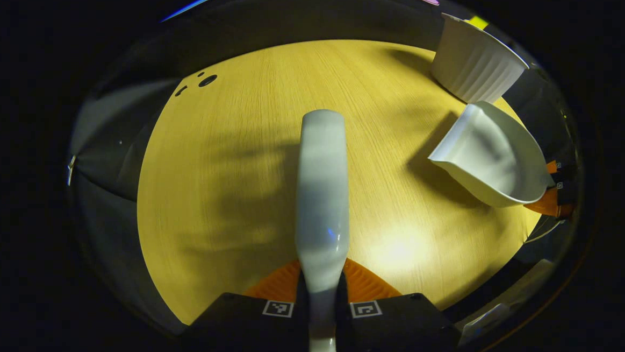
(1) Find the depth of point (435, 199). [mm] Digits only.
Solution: 177
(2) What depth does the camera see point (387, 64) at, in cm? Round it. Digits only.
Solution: 28
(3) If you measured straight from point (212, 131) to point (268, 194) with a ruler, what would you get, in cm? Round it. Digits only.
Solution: 16
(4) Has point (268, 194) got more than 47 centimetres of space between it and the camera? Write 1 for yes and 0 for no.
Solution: 0
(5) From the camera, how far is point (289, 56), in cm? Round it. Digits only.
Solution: 30
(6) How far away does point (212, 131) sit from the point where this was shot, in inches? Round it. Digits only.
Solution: 9
